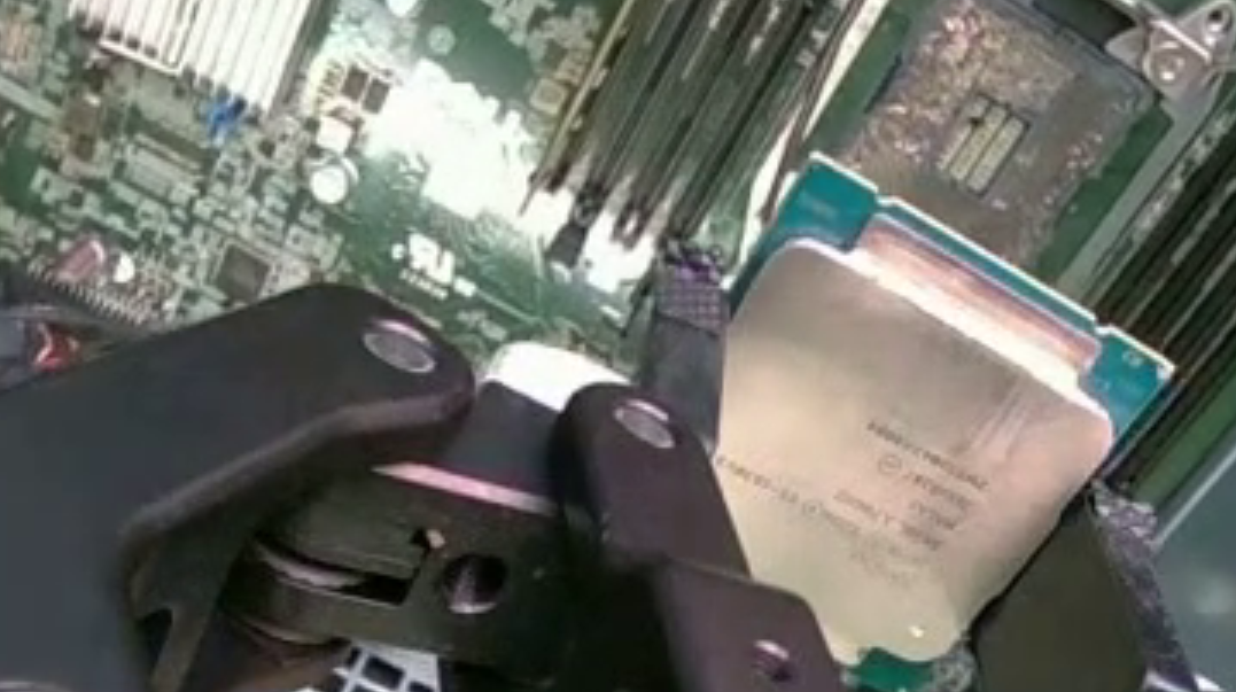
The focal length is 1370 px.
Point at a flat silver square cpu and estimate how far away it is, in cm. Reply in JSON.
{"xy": [903, 473], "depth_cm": 14.6}
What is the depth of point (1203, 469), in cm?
33.3
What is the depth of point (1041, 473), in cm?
14.6
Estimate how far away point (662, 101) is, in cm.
29.1
